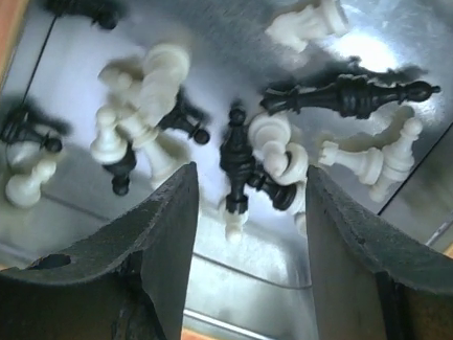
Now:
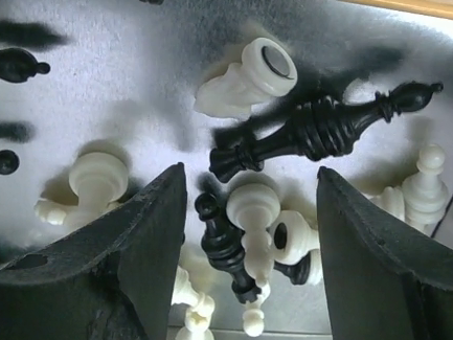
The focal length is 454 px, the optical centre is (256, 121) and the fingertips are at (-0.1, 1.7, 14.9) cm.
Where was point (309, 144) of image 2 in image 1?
[345, 102]
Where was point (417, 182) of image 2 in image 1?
[397, 145]
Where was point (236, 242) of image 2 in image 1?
[249, 153]
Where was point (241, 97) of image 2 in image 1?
[308, 31]
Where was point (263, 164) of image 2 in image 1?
[301, 110]
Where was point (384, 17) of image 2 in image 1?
[415, 13]
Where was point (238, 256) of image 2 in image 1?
[247, 165]
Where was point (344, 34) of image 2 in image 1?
[386, 15]
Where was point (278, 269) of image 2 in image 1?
[268, 192]
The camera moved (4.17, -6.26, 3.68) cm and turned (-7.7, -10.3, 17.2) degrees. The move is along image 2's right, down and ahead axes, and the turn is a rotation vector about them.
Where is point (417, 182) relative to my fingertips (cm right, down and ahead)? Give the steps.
Match in image 1: (397, 145)
Lens distortion: small
With the camera's turn undone = (397, 145) rotated by (7.7, 10.3, -17.2) degrees = (485, 25)
Parallax in y = 25 - 182 = -157 px
Pixels from centre = 25 - 121 = -96 px
Depth = (focal length * move down - pixels from centre * move ahead) / parallax = (454 * (-6.26) - (-96) * 3.68) / (-157) = (-2842.04 - (-353.28)) / (-157) = -2488.76 / (-157) = 15.9 cm
Right of the camera = (x - centre x) * depth / focal length = (417 - 256) * 15.9 / 454 = 5.6 cm
Down from the camera = (y - centre y) * depth / focal length = (182 - 121) * 15.9 / 454 = 2.1 cm
Offset = (right, down, depth) - fingertips = (5.6, 2.1, 15.9) - (-0.1, 1.7, 14.9) = (5.7, 0.4, 1.0) cm
Between the fingers? no
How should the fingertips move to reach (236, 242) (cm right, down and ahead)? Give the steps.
Match in image 1: (249, 153)
Lens distortion: small
With the camera's turn undone = (249, 153) rotated by (7.7, 10.3, -17.2) degrees = (331, 81)
Parallax in y = 81 - 242 = -161 px
Pixels from centre = 81 - 121 = -40 px
Depth = (focal length * move down - pixels from centre * move ahead) / parallax = (454 * (-6.26) - (-40) * 3.68) / (-161) = (-2842.04 - (-147.2)) / (-161) = -2694.84 / (-161) = 16.7 cm
Right of the camera = (x - centre x) * depth / focal length = (236 - 256) * 16.7 / 454 = -0.7 cm
Down from the camera = (y - centre y) * depth / focal length = (242 - 121) * 16.7 / 454 = 4.5 cm
Offset = (right, down, depth) - fingertips = (-0.7, 4.5, 16.7) - (-0.1, 1.7, 14.9) = (-0.6, 2.8, 1.8) cm
Between the fingers? no
